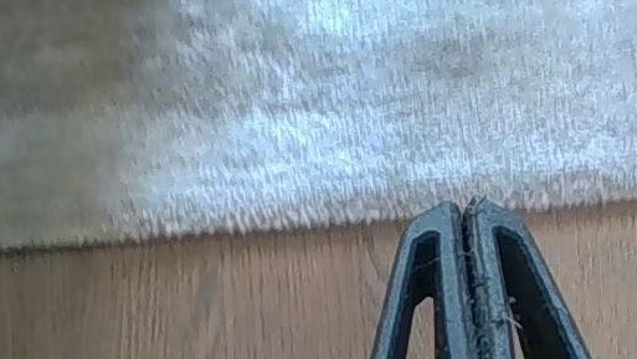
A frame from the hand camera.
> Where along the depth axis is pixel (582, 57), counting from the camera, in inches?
27.5 inches.
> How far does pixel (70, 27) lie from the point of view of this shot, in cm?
78.3 centimeters.
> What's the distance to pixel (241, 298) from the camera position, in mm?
686 millimeters.
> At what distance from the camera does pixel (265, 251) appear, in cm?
69.6 centimeters.
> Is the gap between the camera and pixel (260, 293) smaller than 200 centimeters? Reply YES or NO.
YES.
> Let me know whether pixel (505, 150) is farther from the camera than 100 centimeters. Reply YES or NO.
NO.
